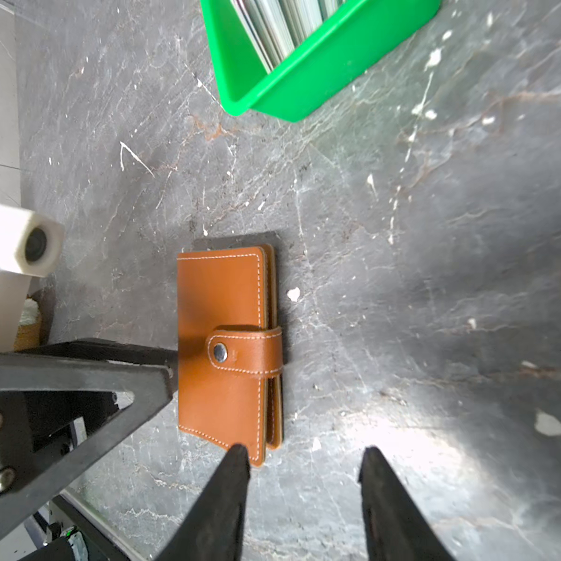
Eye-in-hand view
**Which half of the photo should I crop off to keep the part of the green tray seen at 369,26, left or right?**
left

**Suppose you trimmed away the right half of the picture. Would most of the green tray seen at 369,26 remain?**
no

